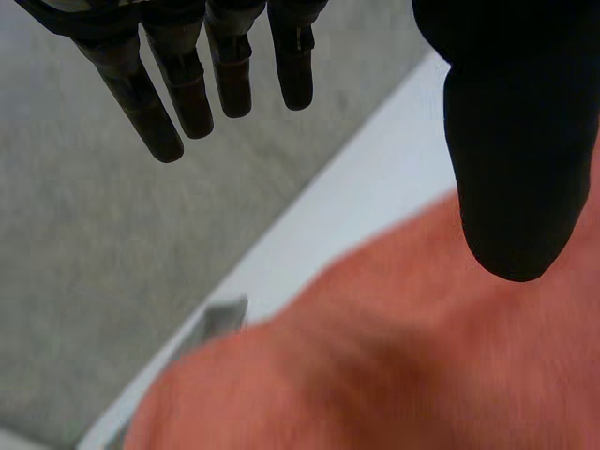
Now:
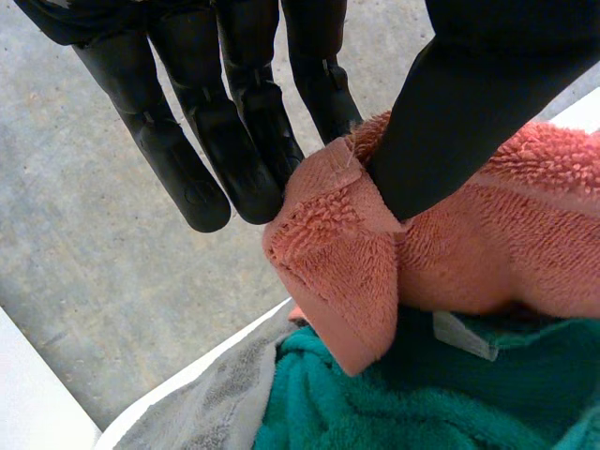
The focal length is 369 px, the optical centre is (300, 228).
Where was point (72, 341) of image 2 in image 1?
[14, 400]
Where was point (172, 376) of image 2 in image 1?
[119, 395]
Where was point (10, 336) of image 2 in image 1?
out of view
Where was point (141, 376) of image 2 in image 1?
[91, 404]
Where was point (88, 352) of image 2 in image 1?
[33, 403]
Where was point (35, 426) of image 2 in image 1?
out of view
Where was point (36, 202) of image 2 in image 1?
out of view
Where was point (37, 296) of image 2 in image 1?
out of view
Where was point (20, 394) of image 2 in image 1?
out of view
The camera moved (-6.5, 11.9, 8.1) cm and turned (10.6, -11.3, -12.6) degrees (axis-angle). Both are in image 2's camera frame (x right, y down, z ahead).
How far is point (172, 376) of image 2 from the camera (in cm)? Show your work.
Same point in image 1: (119, 395)
Lens distortion: small
Without the rotation = (119, 395) rotated by (-10.6, 11.3, 12.6) degrees = (151, 428)
Parallax in y = 428 - 376 = 52 px
Pixels from centre = 428 - 228 = 200 px
Depth = (focal length * move down - pixels from centre * move ahead) / parallax = (369 * 11.9 - 200 * 8.1) / 52 = (4391.1 - 1620) / 52 = 2771.1 / 52 = 53.3 cm
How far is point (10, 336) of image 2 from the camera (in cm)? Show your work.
Same point in image 1: out of view, so can't triangulate
Depth by eye: about 45.9 cm
